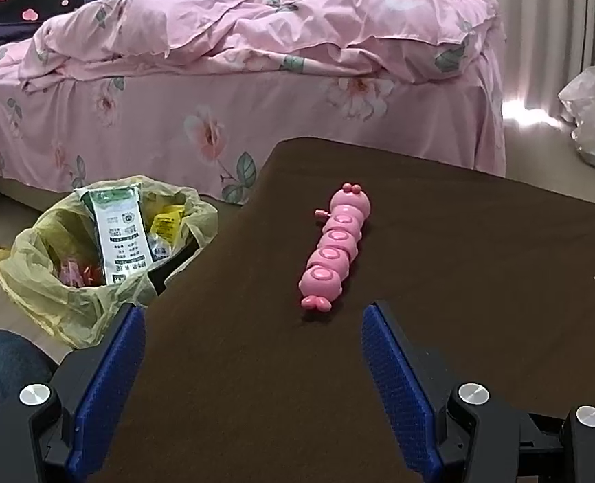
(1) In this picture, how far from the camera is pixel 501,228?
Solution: The picture puts pixel 501,228 at a depth of 415 mm.
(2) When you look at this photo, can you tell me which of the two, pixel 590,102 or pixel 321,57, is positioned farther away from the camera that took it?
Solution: Of pixel 590,102 and pixel 321,57, the more remote from the camera is pixel 590,102.
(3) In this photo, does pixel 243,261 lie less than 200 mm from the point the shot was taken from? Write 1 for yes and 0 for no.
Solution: 0
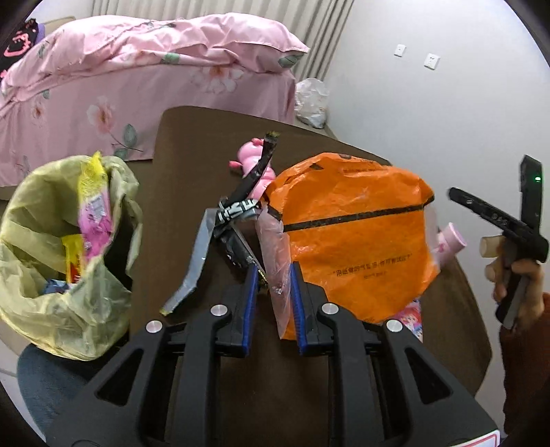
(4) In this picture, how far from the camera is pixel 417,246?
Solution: The picture puts pixel 417,246 at a depth of 129 mm.
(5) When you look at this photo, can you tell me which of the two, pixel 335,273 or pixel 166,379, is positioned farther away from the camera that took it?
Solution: Of pixel 335,273 and pixel 166,379, the more remote from the camera is pixel 335,273.
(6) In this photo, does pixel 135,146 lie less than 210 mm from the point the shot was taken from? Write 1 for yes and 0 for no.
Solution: 0
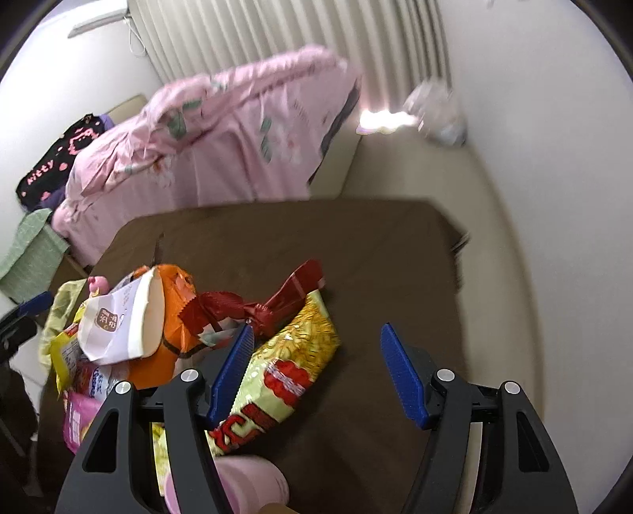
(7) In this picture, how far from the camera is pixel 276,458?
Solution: The picture puts pixel 276,458 at a depth of 129 mm.
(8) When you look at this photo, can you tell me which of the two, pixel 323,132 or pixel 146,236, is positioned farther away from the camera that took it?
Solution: Of pixel 323,132 and pixel 146,236, the more remote from the camera is pixel 323,132.
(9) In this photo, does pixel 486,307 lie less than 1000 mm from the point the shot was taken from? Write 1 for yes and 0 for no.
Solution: 1
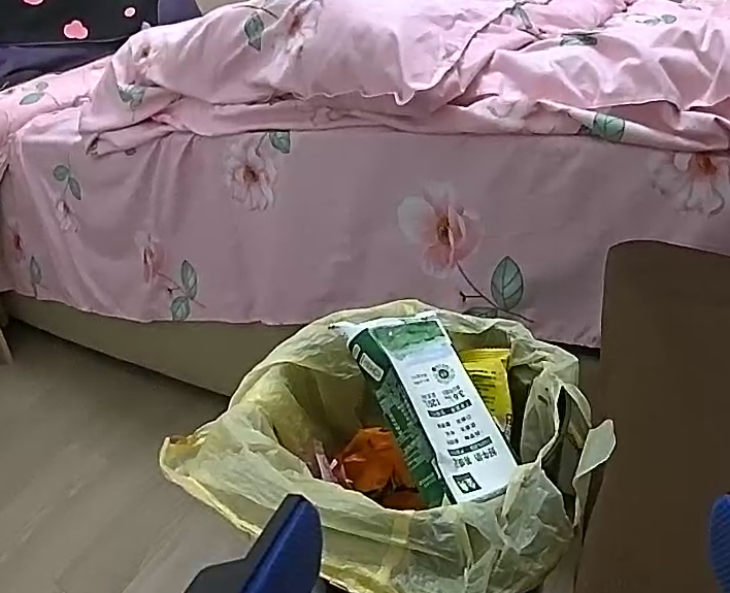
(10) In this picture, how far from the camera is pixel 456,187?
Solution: The picture puts pixel 456,187 at a depth of 739 mm.
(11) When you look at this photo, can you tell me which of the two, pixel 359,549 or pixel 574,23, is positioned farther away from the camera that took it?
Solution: Of pixel 359,549 and pixel 574,23, the more remote from the camera is pixel 574,23.
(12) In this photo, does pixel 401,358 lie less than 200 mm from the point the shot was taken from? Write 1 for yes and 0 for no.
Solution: 0
